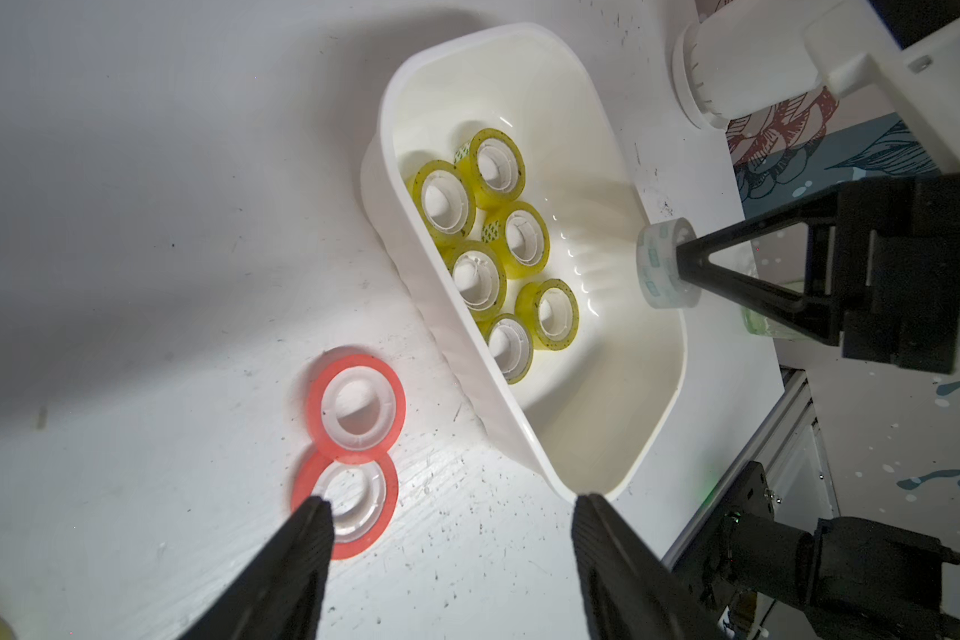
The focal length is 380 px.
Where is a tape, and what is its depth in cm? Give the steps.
Position in the image: (546, 308)
Edge pixels: (532, 282), (568, 346)
Span in the image = sqrt((568 - 532)^2 + (346 - 282)^2) = 73 px
Physical span ≈ 5.1 cm
Distance from the camera = focal length * physical span / span in the image = 380 * 5.1 / 73 = 26.5 cm
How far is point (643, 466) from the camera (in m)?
0.34
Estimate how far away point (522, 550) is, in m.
0.26
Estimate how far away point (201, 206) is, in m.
0.18
